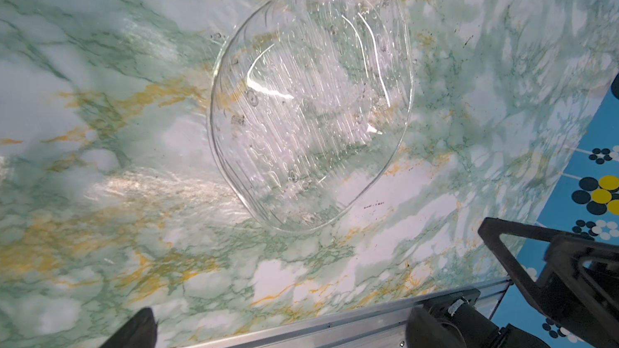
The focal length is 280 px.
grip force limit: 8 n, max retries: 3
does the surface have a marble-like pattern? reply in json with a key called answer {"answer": "yes"}
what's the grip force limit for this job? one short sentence the grip force limit is 8 n.
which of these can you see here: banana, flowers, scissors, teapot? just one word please flowers
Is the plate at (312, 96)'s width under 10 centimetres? No.
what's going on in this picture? a clear round dish sits on a green, white and gold marble-patterned surface, with black gripper parts along the bottom and a blue flowery pattern off to the right.
